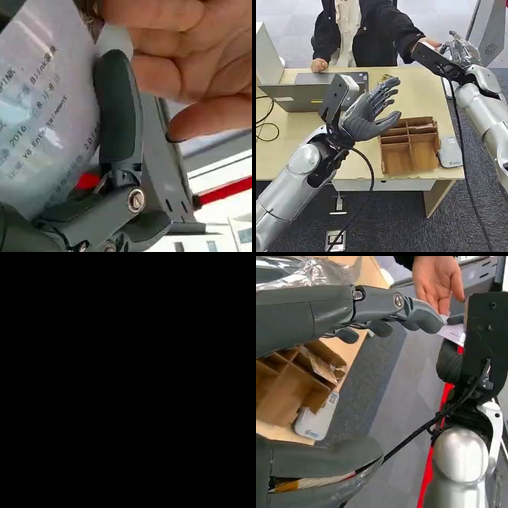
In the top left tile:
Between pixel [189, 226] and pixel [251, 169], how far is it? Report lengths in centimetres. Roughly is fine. 260 cm
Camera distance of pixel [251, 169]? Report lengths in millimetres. 3522 mm
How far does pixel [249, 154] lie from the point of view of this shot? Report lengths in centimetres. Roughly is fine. 343 cm
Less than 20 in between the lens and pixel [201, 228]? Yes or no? no
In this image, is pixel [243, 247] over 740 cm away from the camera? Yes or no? no
